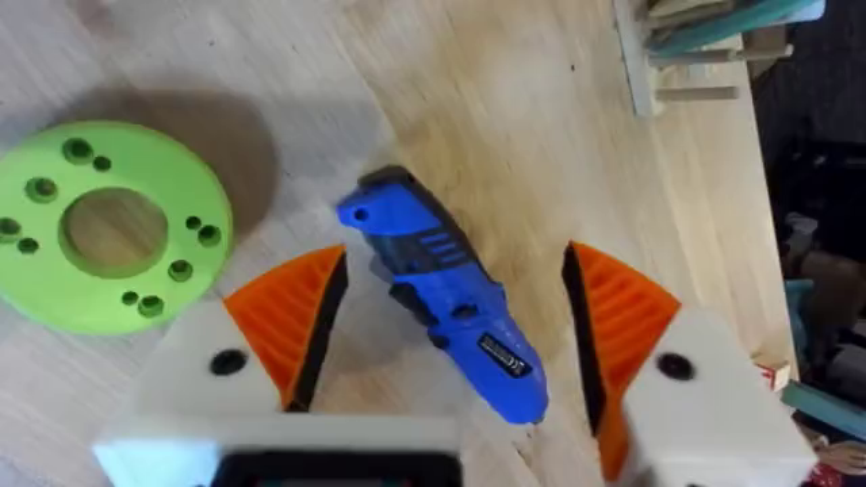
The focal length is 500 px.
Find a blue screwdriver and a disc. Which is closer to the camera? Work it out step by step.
Blue screwdriver: at (447, 314), depth ≈ 26.3 cm
Disc: at (110, 222), depth ≈ 21.4 cm
Depths: 21.4 < 26.3
Closer to the camera: disc
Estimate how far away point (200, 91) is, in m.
0.22
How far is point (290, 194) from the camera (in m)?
0.25
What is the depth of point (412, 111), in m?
0.28
